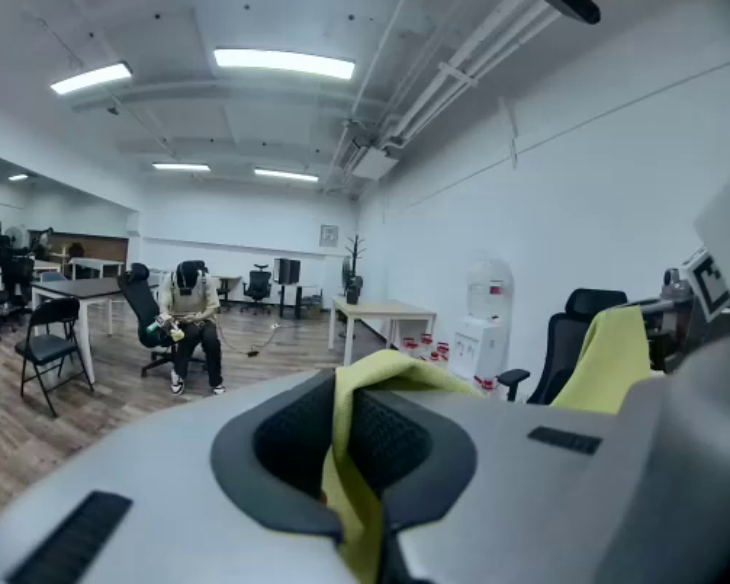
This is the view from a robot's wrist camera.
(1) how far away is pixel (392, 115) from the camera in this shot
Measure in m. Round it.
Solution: 2.13 meters
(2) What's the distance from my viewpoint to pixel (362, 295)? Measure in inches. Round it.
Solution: 191 inches
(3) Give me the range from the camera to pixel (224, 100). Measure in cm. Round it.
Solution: 184 centimeters
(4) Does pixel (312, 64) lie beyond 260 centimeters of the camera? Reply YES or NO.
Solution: NO
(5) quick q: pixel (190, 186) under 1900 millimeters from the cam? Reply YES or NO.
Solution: NO
